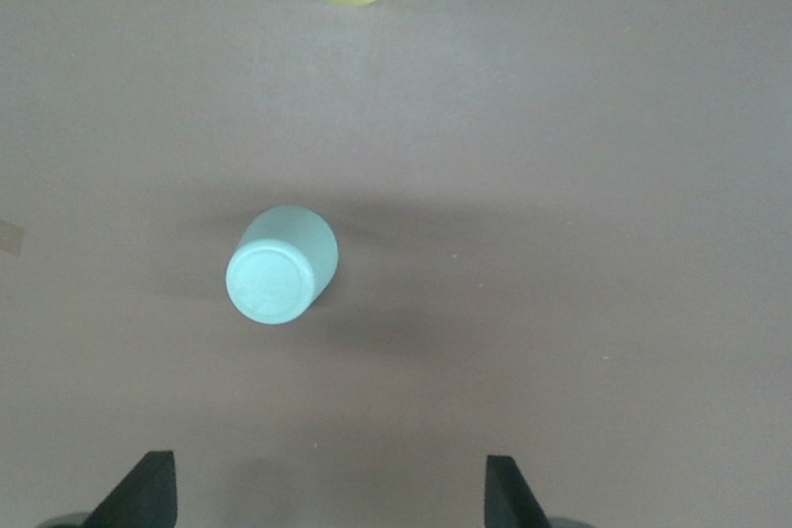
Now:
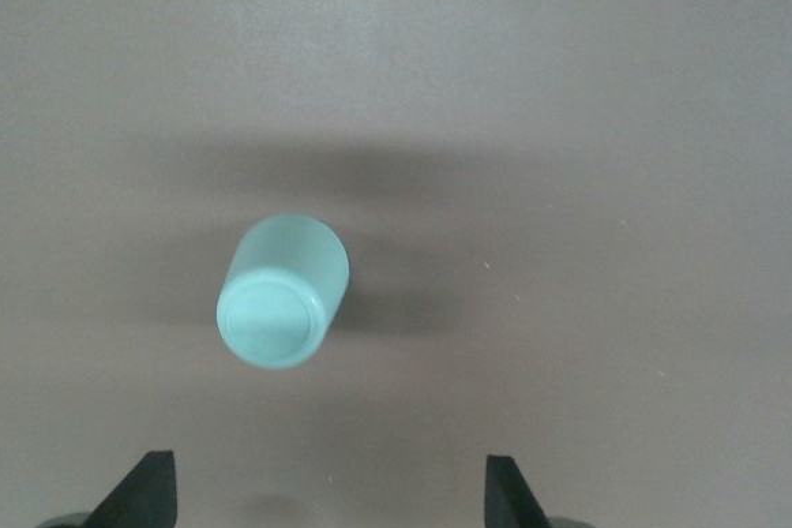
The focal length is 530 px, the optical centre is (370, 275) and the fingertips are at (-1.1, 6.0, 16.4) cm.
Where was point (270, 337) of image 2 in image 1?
[268, 297]
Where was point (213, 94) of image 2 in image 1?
[232, 105]
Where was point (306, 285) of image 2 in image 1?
[300, 256]
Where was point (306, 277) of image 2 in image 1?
[301, 250]
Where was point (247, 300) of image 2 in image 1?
[251, 265]
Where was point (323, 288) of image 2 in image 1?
[314, 261]
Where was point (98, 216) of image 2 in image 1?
[131, 202]
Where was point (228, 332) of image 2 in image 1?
[234, 291]
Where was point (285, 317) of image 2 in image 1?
[281, 280]
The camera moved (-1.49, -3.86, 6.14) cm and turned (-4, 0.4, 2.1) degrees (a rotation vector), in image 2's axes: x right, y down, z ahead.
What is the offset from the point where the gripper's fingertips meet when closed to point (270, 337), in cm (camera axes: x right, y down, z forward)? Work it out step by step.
In image 1: (268, 297)
Lens distortion: small
With the camera's turn undone = (268, 297) rotated by (4, -0.4, -2.1) degrees = (264, 264)
Shift in y = 264 - 337 = -73 px
Pixels from centre = 264 - 275 = -11 px
Depth = (focal length * move down - pixels from centre * move ahead) / shift = (530 * (-3.86) - (-11) * 6.14) / (-73) = (-2045.8 - (-67.54)) / (-73) = -1978.26 / (-73) = 27.1 cm
Right of the camera = (x - centre x) * depth / focal length = (270 - 370) * 27.1 / 530 = -5.1 cm
Down from the camera = (y - centre y) * depth / focal length = (337 - 275) * 27.1 / 530 = 3.2 cm
Offset = (right, down, depth) - fingertips = (-5.1, 3.2, 27.1) - (-1.1, 6.0, 16.4) = (-4.0, -2.8, 10.7) cm
Between the fingers? no
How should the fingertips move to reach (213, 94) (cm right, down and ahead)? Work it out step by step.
In image 1: (232, 105)
Lens distortion: small
With the camera's turn undone = (232, 105) rotated by (4, -0.4, -2.1) degrees = (218, 68)
Shift in y = 68 - 94 = -26 px
Pixels from centre = 68 - 275 = -207 px
Depth = (focal length * move down - pixels from centre * move ahead) / shift = (530 * (-3.86) - (-207) * 6.14) / (-26) = (-2045.8 - (-1270.98)) / (-26) = -774.82 / (-26) = 29.8 cm
Right of the camera = (x - centre x) * depth / focal length = (213 - 370) * 29.8 / 530 = -8.8 cm
Down from the camera = (y - centre y) * depth / focal length = (94 - 275) * 29.8 / 530 = -10.2 cm
Offset = (right, down, depth) - fingertips = (-8.8, -10.2, 29.8) - (-1.1, 6.0, 16.4) = (-7.7, -16.2, 13.4) cm
Between the fingers? no
